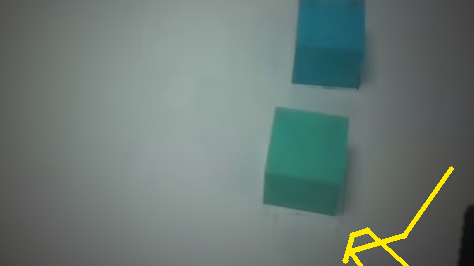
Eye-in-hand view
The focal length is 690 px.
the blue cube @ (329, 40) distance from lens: 0.402 m.
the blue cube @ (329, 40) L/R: Right.
